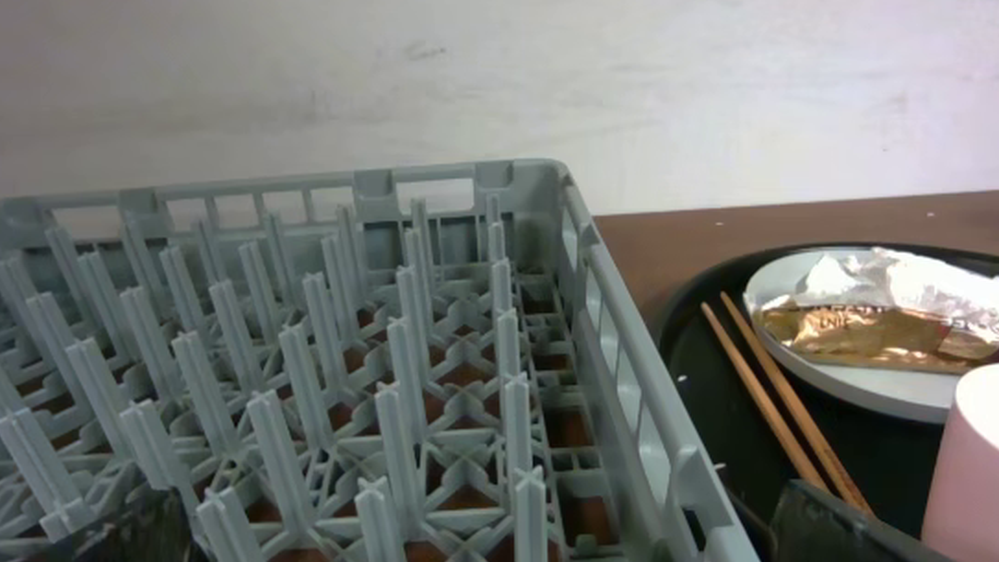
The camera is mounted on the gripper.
The distance separating the round black tray at pixel (883,444) from the fingertips is 31.4 cm.
The lateral move that lines the hand up with the plate at pixel (909,395) is 25.1 cm right.
The axial distance from the jaws to the plate at pixel (909,395) is 22.2 cm.
